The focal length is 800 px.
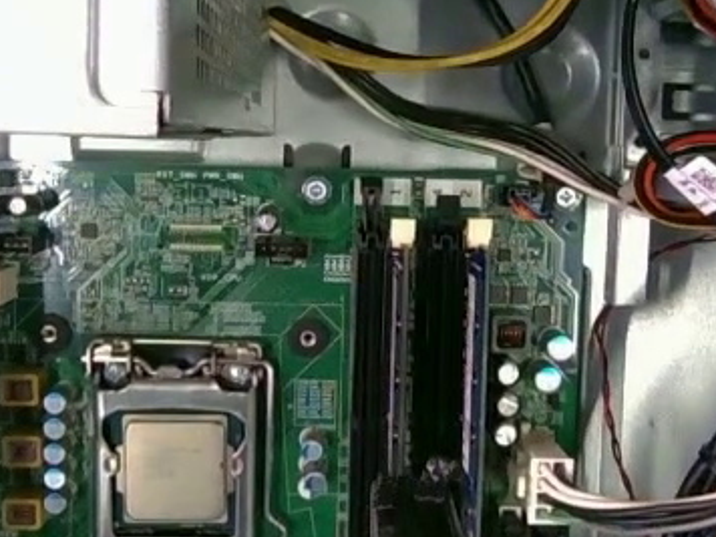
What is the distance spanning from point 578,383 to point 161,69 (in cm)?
18.8

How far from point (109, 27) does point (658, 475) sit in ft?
0.777

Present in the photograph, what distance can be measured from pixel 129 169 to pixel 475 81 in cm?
10.5

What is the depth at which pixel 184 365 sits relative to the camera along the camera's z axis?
0.772 feet

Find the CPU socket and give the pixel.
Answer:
(169,469)

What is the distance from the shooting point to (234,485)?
9.36 inches

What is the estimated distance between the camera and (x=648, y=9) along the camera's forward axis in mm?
230

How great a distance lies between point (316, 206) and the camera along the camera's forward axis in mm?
231

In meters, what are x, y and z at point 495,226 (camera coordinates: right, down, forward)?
(0.040, -0.013, 0.233)

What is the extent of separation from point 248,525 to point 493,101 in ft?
0.476

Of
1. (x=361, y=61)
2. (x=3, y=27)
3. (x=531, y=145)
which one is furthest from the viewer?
(x=531, y=145)

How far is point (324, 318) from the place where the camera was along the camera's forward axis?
0.236m

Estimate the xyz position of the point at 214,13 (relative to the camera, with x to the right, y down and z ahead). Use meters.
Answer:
(-0.022, -0.039, 0.118)

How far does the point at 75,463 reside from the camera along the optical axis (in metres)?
0.240

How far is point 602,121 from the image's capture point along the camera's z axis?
0.239m

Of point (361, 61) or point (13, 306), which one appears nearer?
point (361, 61)

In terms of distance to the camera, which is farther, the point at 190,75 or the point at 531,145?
the point at 531,145

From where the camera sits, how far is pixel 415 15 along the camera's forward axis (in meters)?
0.233
